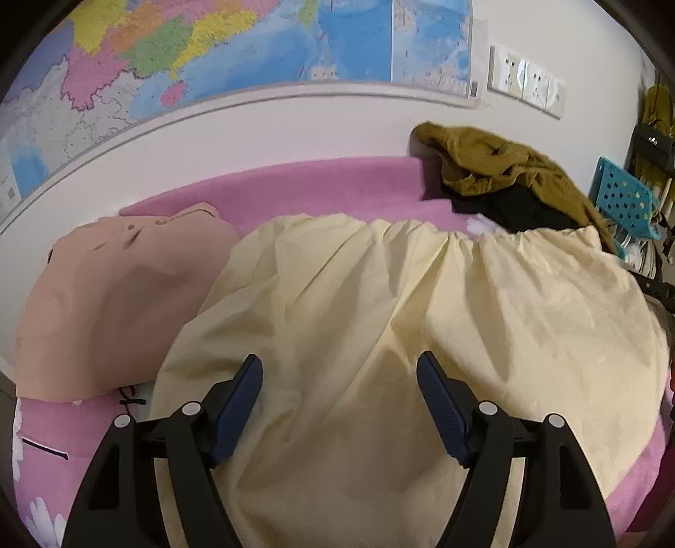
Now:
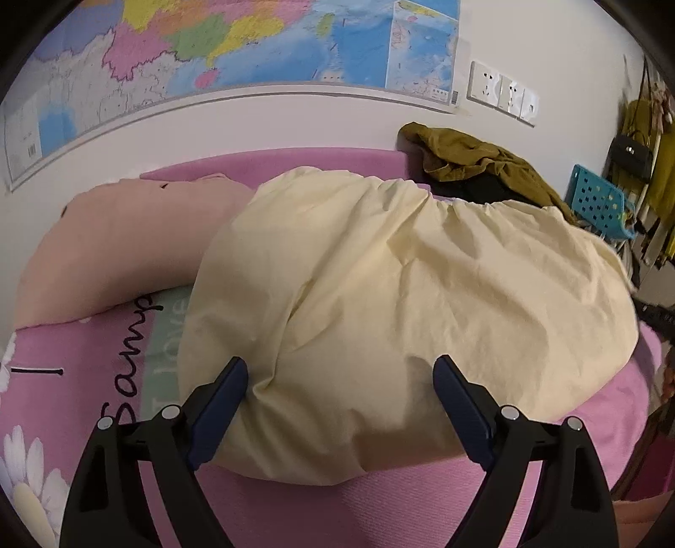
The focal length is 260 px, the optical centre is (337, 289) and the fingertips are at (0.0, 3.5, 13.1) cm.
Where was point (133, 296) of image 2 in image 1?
[117, 383]
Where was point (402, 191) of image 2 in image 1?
[412, 243]
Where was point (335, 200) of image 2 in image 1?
[332, 266]
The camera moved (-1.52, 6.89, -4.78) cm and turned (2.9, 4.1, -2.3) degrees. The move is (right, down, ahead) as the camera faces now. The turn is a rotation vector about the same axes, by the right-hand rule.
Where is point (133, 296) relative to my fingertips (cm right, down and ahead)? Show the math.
Same point in image 1: (117, 383)
Lens distortion: too large to triangulate
Depth ≈ 16.2 cm
Right of the camera ≈ -16.5 cm
Down from the camera ≈ 0.5 cm
Offset = (right, down, depth) - fingertips = (-16.5, 0.5, 16.2) - (0.0, 3.5, 13.1) = (-16.5, -3.0, 3.1) cm
If I closed now, would that point be between the fingertips? no
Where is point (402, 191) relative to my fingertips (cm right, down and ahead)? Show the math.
Same point in image 1: (412, 243)
Lens distortion: too large to triangulate
Depth ≈ 20.8 cm
Right of the camera ≈ 5.6 cm
Down from the camera ≈ -8.5 cm
Offset = (right, down, depth) - fingertips = (5.6, -8.5, 20.8) - (0.0, 3.5, 13.1) = (5.6, -12.0, 7.7) cm
If I closed now, would that point be between the fingertips? no
